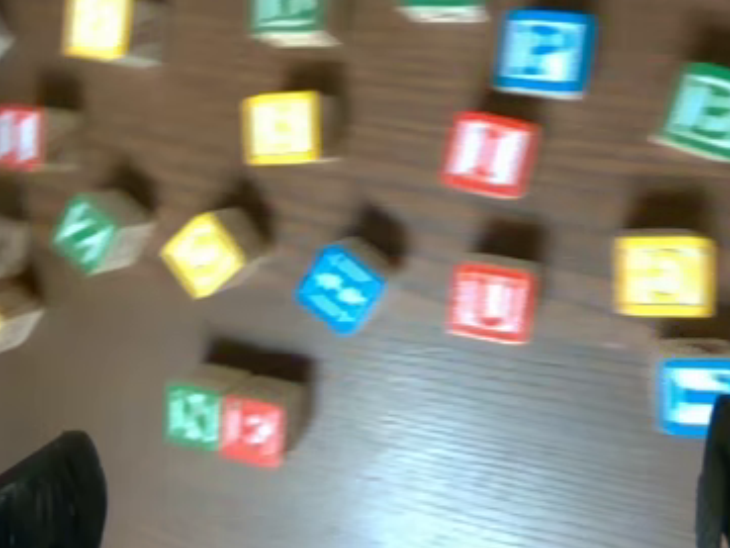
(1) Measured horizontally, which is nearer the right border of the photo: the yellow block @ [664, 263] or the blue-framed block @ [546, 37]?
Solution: the yellow block
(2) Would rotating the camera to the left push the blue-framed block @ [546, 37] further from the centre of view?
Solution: yes
